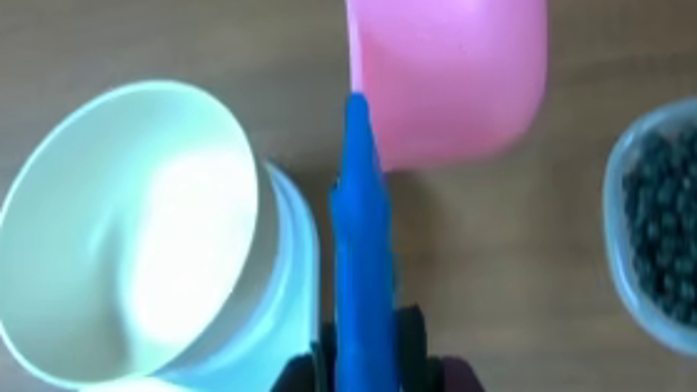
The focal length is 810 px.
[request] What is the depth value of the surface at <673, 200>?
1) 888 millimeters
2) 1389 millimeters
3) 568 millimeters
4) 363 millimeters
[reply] 4) 363 millimeters
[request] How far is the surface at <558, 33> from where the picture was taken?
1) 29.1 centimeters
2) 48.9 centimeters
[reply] 2) 48.9 centimeters
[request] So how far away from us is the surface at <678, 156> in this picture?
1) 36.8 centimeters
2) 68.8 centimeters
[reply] 1) 36.8 centimeters
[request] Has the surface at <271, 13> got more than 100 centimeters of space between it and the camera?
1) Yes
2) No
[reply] 2) No
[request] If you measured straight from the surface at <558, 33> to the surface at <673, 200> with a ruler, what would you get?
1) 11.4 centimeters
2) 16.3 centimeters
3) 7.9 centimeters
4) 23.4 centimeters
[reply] 2) 16.3 centimeters
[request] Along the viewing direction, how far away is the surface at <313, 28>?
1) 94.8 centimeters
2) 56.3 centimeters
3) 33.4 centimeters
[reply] 2) 56.3 centimeters
